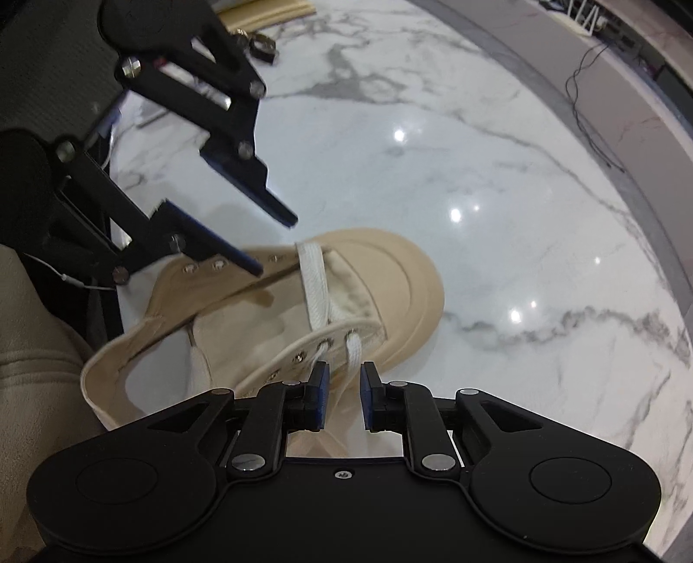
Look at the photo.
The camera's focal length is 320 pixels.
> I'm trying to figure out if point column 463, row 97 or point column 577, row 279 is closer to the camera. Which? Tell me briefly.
Going with point column 577, row 279.
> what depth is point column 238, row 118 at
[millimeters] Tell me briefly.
The camera is 115 mm from point column 238, row 118.
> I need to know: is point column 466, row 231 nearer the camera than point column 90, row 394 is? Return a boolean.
false
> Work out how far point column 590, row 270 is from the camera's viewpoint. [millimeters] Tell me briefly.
Depth: 260 mm.
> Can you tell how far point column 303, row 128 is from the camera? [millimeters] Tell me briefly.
The camera is 305 mm from point column 303, row 128.
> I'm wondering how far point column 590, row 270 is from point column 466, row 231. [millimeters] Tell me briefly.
Roughly 146 mm in a straight line.
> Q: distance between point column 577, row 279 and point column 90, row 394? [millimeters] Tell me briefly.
About 394 mm.
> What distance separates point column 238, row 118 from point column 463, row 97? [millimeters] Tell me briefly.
Around 337 mm.
